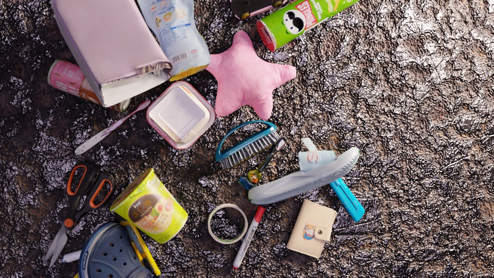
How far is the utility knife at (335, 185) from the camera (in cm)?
78.5
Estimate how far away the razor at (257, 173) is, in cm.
76.3
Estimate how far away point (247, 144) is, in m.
0.71
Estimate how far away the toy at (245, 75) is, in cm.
71.8
